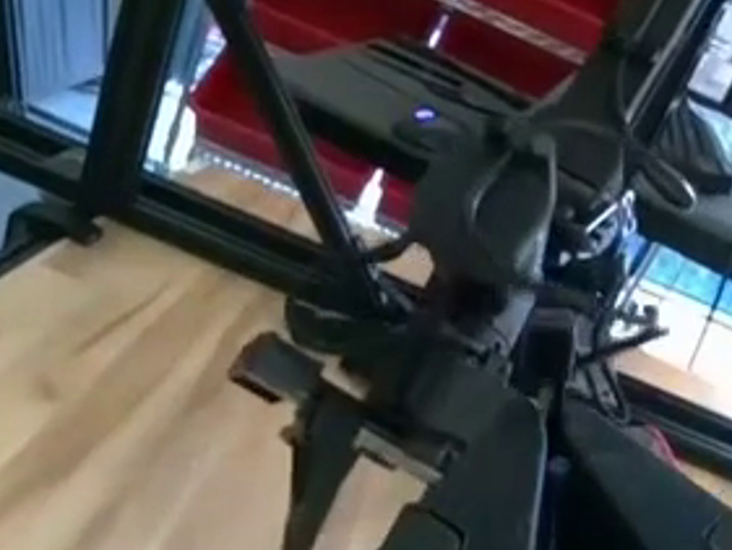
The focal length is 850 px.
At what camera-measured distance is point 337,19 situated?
236.5 cm

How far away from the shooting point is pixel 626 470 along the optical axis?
79mm

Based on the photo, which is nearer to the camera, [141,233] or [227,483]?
[227,483]

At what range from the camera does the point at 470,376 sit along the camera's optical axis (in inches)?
14.81

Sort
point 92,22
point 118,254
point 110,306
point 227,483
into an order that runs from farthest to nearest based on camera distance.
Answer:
1. point 92,22
2. point 118,254
3. point 110,306
4. point 227,483

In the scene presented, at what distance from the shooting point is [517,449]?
87 millimetres

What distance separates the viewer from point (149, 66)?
0.63 m

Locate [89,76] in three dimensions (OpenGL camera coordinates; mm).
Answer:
(-907, 659, -2974)

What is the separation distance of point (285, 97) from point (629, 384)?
1.255 ft

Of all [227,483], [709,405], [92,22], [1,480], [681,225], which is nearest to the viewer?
[1,480]

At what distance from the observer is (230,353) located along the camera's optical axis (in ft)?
1.95

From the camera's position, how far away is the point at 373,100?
1.12 metres

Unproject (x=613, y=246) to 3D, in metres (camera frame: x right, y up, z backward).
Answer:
(0.141, 0.016, -0.467)

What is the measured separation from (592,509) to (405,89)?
1.17 meters

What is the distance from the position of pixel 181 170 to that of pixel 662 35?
0.48 m

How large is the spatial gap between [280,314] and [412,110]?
1.794 ft

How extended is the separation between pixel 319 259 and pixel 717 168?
63.0 cm

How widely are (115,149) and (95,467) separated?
0.28 metres

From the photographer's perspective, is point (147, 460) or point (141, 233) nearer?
point (147, 460)

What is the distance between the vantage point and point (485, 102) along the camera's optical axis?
51.65 inches

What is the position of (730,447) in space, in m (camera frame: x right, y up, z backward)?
(0.318, -0.150, -0.697)

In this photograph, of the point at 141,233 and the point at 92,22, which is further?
the point at 92,22

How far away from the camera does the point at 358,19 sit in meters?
2.35
